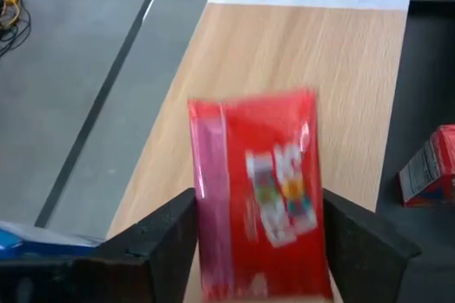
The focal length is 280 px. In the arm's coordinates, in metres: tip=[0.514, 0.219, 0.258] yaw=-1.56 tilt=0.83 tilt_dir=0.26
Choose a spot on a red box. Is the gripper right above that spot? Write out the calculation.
Red box: at (453, 173)
Going straight down, the gripper lands at: (257, 199)
Error right in the picture ≈ 0.131 m
Error up in the picture ≈ 0.047 m
Picture right, in the arm's axes = (cos(yaw), sin(yaw)) = (cos(-1.56), sin(-1.56)) = (0.011, -1.000)
Picture up, in the arm's axes = (-sin(yaw), cos(yaw)) = (1.000, 0.011)
Move = error right × picture right + error up × picture up = 0.131 × (0.011, -1.000) + 0.047 × (1.000, 0.011) = (0.048, -0.130) m
New position = tip + move = (0.514, 0.219) + (0.048, -0.130) = (0.562, 0.089) m
Distance to move = √(0.048² + (-0.130)²) = 0.139 m
Lined up (within 0.02 m)? 0.139 ≥ 0.02, so no
